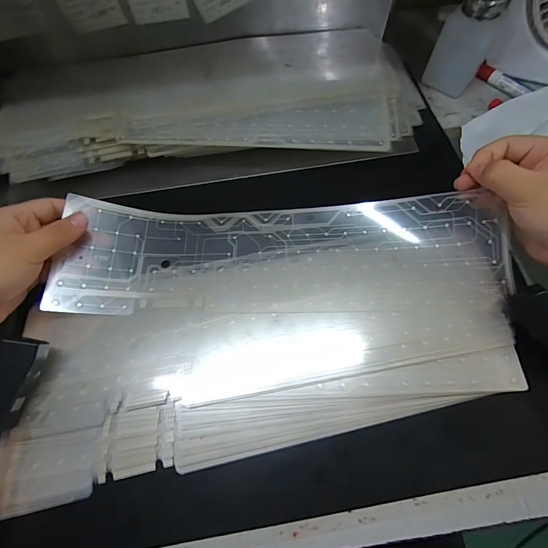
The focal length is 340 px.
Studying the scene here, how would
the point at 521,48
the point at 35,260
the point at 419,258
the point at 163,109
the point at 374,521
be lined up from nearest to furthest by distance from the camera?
the point at 374,521 → the point at 35,260 → the point at 419,258 → the point at 163,109 → the point at 521,48

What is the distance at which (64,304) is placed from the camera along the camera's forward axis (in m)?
0.301

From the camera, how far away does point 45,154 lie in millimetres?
347

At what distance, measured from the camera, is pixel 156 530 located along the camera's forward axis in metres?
0.245

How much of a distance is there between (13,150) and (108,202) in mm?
112

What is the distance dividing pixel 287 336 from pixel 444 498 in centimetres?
16.6

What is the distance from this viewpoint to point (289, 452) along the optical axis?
263mm

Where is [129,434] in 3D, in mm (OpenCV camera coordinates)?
(-115, 128, 269)

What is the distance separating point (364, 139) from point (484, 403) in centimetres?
26.4

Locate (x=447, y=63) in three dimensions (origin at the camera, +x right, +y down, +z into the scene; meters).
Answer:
(0.207, -0.251, 0.405)

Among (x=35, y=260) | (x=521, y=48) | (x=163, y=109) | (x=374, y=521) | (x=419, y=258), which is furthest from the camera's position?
(x=521, y=48)

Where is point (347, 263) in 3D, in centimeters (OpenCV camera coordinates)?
(6.9, -1.0, 32.1)

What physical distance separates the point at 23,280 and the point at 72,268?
0.044 m

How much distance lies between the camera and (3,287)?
25.8cm

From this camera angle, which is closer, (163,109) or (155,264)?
(155,264)

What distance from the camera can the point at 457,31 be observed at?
37.9 centimetres

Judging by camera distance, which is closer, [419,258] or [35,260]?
[35,260]

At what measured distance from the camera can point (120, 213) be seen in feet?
1.122

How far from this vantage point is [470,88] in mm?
438

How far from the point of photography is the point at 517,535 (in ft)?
1.689

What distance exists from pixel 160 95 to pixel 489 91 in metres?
0.412

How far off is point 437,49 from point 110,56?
393 millimetres

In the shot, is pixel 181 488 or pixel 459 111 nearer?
pixel 181 488
